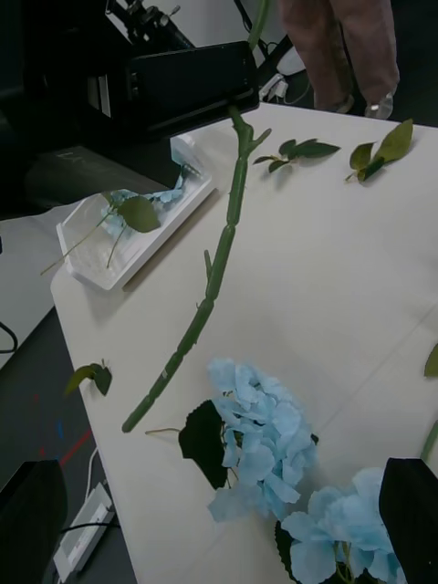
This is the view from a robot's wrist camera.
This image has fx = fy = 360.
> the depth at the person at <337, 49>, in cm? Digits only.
151.8
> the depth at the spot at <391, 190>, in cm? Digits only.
50.5
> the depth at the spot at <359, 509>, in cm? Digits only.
29.9
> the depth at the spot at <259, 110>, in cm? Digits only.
82.7
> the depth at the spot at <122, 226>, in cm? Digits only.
88.8
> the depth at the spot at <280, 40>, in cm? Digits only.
245.2
